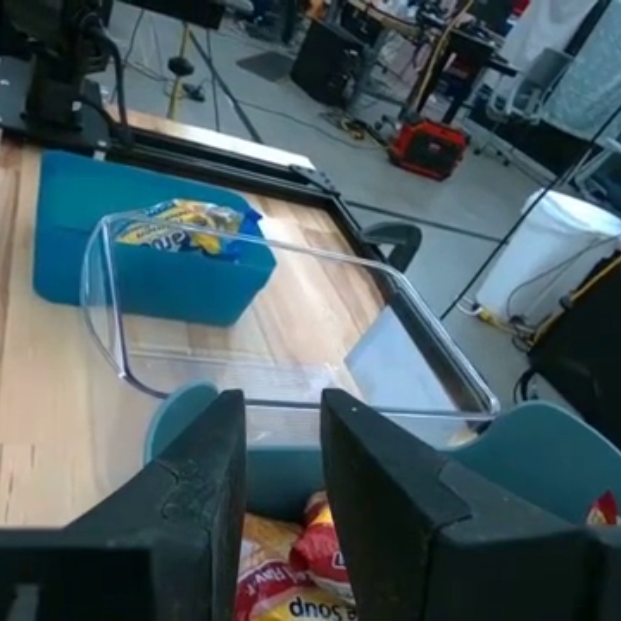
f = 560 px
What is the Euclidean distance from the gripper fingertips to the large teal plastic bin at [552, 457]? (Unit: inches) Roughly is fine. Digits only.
11
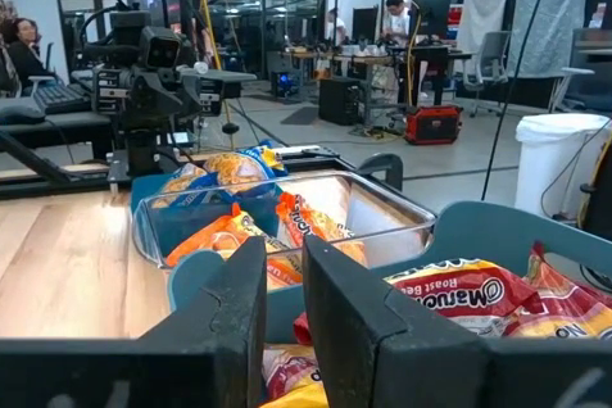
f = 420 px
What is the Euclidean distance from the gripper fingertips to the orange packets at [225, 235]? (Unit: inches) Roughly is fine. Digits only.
11
